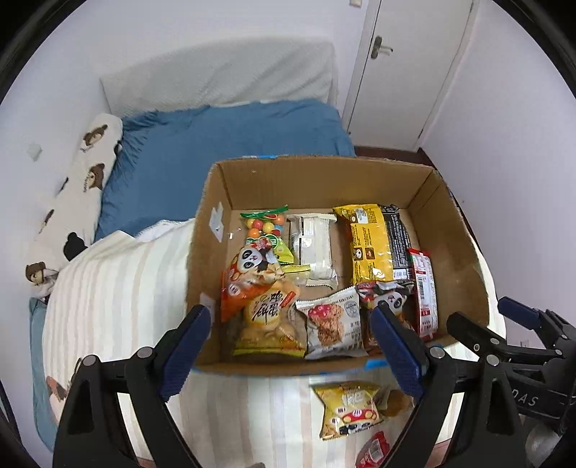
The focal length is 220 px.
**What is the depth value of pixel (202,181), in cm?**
85.5

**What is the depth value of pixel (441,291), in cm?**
27.6

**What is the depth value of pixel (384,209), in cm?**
32.3

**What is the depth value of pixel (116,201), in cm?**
77.1

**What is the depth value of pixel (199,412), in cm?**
21.0

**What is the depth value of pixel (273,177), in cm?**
30.3

